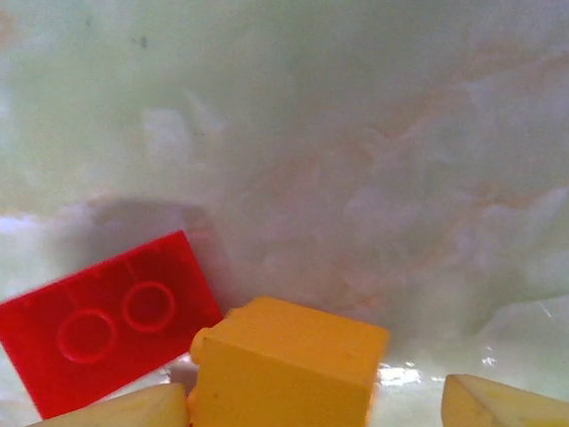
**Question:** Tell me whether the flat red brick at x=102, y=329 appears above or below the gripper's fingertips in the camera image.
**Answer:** Above.

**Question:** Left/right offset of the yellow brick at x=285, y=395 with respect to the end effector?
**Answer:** Left 0.6cm.

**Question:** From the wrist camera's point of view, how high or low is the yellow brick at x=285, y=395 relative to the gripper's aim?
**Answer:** Up 0.8cm.

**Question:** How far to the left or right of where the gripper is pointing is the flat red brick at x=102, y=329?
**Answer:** Left 5.4cm.

